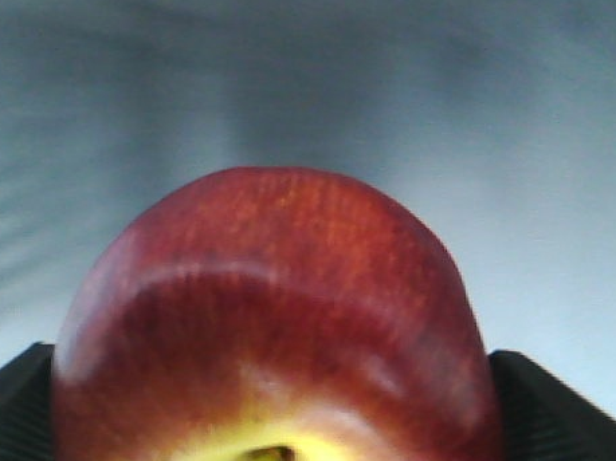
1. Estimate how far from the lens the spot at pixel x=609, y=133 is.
Approx. 30.0 cm.
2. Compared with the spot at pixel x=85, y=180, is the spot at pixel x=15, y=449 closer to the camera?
Yes.
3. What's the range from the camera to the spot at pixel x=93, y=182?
Approx. 34.4 cm.
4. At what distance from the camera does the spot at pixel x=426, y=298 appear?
Approx. 10.1 cm.
